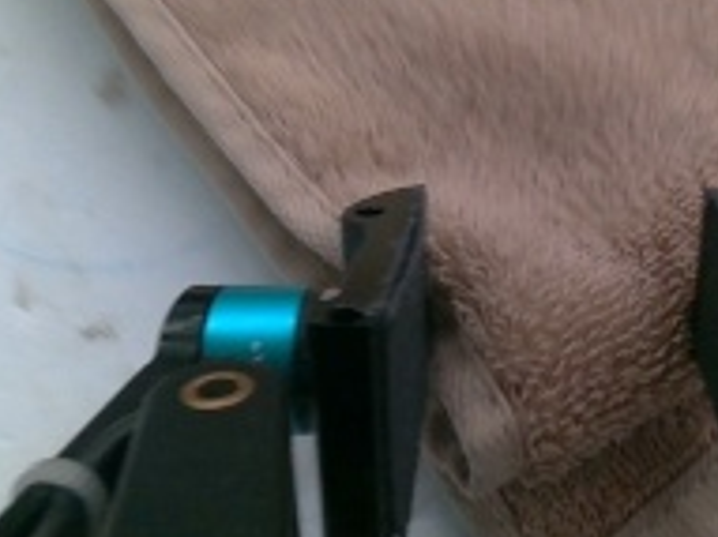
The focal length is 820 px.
1. Check whether the distance from the camera to pixel <704, 76> exceeds 0.06 m.
Yes.
2. Check whether the distance from the camera to pixel <509, 501> exceeds 0.051 m.
Yes.
3. Check whether the distance from the camera to pixel <419, 486> exceeds 0.2 m.
No.
4. Check whether the distance from the camera to pixel <663, 422> exceeds 0.2 m.
No.
5. Check whether the distance from the camera to pixel <287, 369> exceeds 0.05 m.
Yes.
